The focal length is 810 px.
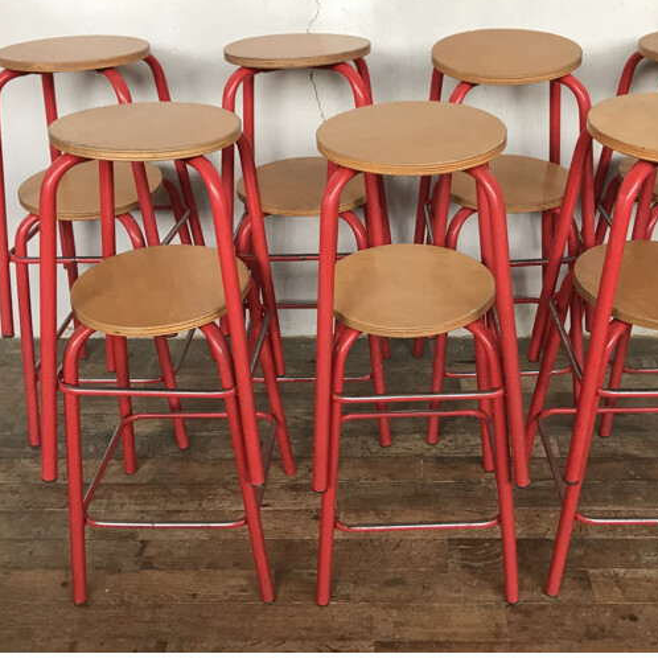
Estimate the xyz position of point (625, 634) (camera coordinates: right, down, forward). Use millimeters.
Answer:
(769, 790, 2113)

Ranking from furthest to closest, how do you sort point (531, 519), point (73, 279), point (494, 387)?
point (73, 279), point (531, 519), point (494, 387)

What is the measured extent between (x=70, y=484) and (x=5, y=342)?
5.15ft

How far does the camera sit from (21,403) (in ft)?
10.4

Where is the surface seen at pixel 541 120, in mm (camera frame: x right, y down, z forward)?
(804, -788, 2956)

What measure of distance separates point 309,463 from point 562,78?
1.49 m

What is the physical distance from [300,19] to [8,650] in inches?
84.4

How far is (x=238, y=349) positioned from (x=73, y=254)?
1180mm

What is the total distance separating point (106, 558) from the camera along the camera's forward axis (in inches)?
96.7

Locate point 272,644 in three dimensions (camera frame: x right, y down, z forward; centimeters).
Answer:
(-14, 81, 218)

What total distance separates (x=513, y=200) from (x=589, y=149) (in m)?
0.34

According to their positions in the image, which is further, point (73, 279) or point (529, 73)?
point (73, 279)

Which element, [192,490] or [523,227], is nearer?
[192,490]

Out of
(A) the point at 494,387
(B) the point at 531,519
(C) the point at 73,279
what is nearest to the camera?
(A) the point at 494,387

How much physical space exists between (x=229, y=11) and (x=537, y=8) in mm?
1099

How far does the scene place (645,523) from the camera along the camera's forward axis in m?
2.22

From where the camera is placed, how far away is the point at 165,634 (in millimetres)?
2221

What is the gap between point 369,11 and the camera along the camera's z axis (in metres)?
2.79

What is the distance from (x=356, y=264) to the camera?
87.0 inches

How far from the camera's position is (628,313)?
195 centimetres

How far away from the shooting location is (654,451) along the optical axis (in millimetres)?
2698

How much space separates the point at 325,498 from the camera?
2.10 metres

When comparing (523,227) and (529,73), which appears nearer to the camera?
(529,73)
